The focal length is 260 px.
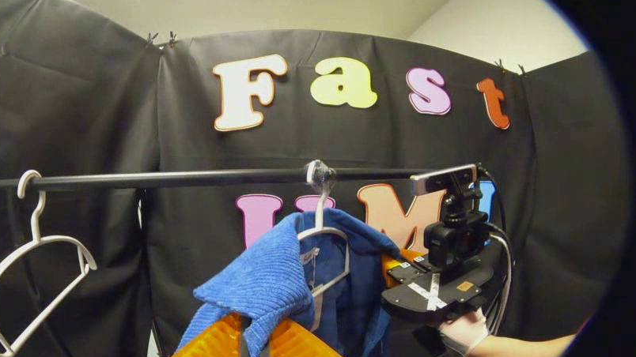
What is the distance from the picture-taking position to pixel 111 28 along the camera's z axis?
1.564 ft

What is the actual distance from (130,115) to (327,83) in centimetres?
67.8

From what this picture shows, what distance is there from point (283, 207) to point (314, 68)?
552 mm

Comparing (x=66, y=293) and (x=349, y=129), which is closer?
(x=66, y=293)

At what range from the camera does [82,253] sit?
0.25 metres

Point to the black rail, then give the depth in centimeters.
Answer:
(191,178), 23.1 centimeters

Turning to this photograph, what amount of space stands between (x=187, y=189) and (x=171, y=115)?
0.32m

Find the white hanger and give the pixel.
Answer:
(329, 252)

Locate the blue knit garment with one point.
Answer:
(262,283)

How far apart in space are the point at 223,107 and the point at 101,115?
1.325 ft

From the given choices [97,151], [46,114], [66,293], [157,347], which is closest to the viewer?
[66,293]

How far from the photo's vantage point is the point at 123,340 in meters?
0.44

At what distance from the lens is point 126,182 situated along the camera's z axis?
0.20 metres

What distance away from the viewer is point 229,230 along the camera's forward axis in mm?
742

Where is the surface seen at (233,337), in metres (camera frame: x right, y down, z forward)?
(-0.034, 0.085, 0.092)

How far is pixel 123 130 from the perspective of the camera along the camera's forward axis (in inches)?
23.81

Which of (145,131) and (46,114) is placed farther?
(145,131)

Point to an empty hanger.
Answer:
[20, 299]

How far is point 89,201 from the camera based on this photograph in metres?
0.46

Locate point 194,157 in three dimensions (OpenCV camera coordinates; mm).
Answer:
(-404, -84, 760)

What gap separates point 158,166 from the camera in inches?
28.99
